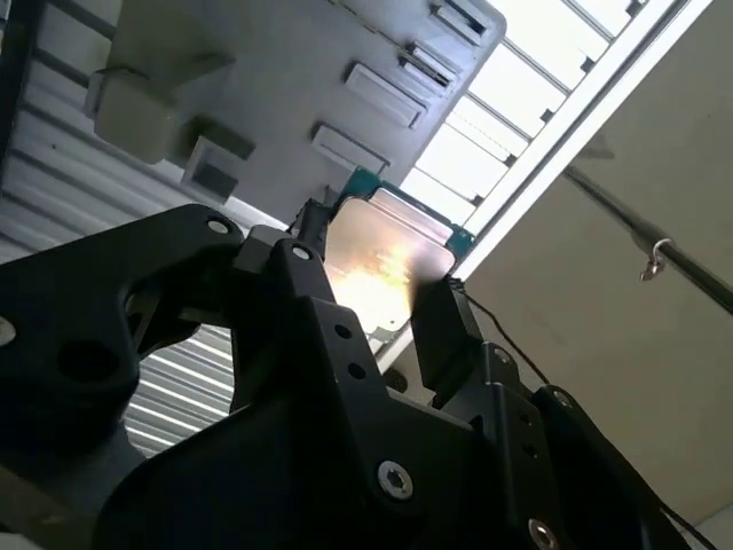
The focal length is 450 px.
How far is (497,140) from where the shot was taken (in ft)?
1.115

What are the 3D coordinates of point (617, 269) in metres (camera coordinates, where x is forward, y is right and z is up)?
(1.359, 0.762, 0.013)

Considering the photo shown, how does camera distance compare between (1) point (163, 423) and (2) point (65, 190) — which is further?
(1) point (163, 423)

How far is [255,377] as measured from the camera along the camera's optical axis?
90mm

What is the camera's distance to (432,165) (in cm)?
35.0

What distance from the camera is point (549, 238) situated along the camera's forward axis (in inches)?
51.60

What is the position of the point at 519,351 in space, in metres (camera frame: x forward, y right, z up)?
(1.510, 0.514, -0.258)

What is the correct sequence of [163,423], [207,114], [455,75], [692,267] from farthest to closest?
[163,423] > [692,267] > [207,114] > [455,75]

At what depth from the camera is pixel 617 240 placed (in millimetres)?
1309

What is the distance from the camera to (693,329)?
147.5cm

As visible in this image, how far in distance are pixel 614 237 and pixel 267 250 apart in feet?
4.627

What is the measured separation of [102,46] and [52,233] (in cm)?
16.3

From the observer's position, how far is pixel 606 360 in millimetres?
1546

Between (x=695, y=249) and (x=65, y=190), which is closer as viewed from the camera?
(x=65, y=190)

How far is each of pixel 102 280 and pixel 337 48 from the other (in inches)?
10.73

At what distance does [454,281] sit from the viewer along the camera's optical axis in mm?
150
